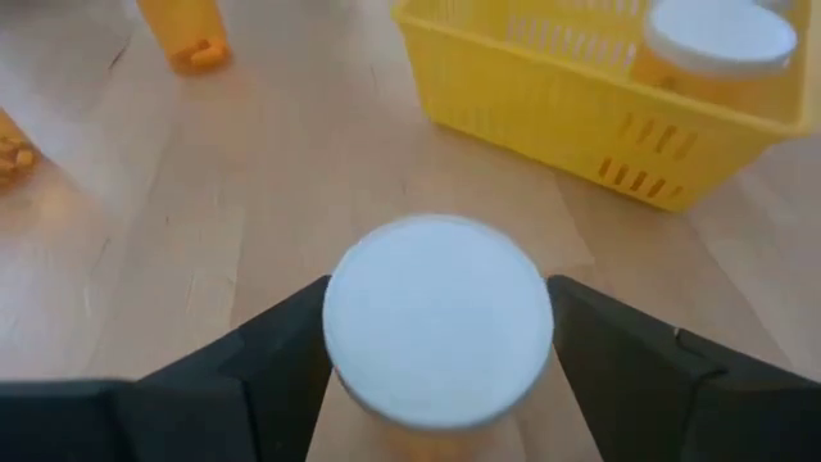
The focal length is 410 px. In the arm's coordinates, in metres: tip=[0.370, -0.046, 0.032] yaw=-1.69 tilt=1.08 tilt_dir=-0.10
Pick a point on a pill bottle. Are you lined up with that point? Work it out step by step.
Pill bottle: at (184, 21)
Going straight down, the gripper lands at: (448, 299)
Gap right in the picture ~ -0.140 m
Gap up in the picture ~ 0.185 m
Picture right, in the arm's axes = (cos(yaw), sin(yaw)) = (cos(-1.69), sin(-1.69)) = (-0.119, -0.993)
Picture up, in the arm's axes = (-sin(yaw), cos(yaw)) = (0.993, -0.119)
Move = gap right * picture right + gap up * picture up = -0.140 * (-0.119, -0.993) + 0.185 * (0.993, -0.119) = (0.200, 0.117) m
New position = tip + move = (0.370, -0.046) + (0.200, 0.117) = (0.570, 0.071) m
Length of the move = sqrt(0.200**2 + 0.117**2) = 0.232 m
Lined up (within 0.02 m)? 0.232 >= 0.02, so no
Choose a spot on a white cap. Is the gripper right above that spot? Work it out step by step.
White cap: at (438, 313)
Going straight down, the gripper lands at: (448, 299)
Gap right in the picture ~ -0.004 m
Gap up in the picture ~ -0.017 m
Picture right, in the arm's axes = (cos(yaw), sin(yaw)) = (cos(-1.69), sin(-1.69)) = (-0.119, -0.993)
Picture up, in the arm's axes = (-sin(yaw), cos(yaw)) = (0.993, -0.119)
Move = gap right * picture right + gap up * picture up = -0.004 * (-0.119, -0.993) + (-0.017) * (0.993, -0.119) = (-0.016, 0.006) m
New position = tip + move = (0.370, -0.046) + (-0.016, 0.006) = (0.354, -0.040) m
Length of the move = sqrt((-0.016)**2 + 0.006**2) = 0.017 m
Lined up (within 0.02 m)? 0.017 < 0.02, so yes
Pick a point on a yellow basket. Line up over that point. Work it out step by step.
Yellow basket: at (522, 62)
Going straight down, the gripper lands at: (448, 299)
Gap right in the picture ~ 0.032 m
Gap up in the picture ~ 0.091 m
Picture right, in the arm's axes = (cos(yaw), sin(yaw)) = (cos(-1.69), sin(-1.69)) = (-0.119, -0.993)
Picture up, in the arm's axes = (-sin(yaw), cos(yaw)) = (0.993, -0.119)
Move = gap right * picture right + gap up * picture up = 0.032 * (-0.119, -0.993) + 0.091 * (0.993, -0.119) = (0.087, -0.043) m
New position = tip + move = (0.370, -0.046) + (0.087, -0.043) = (0.457, -0.089) m
Length of the move = sqrt(0.087**2 + (-0.043)**2) = 0.097 m
Already lined up (within 0.02 m)? 0.097 >= 0.02, so no
